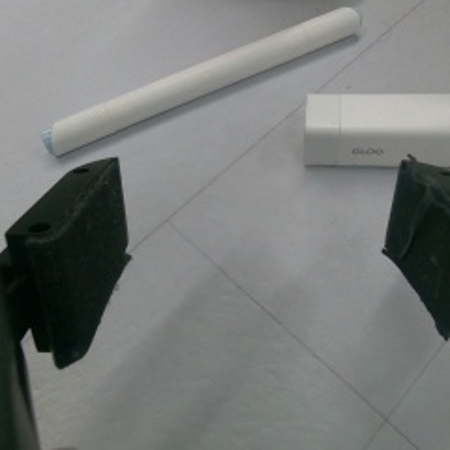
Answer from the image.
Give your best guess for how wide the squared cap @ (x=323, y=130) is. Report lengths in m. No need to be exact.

approx. 0.01 m

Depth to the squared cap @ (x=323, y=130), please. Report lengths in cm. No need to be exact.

approx. 14 cm

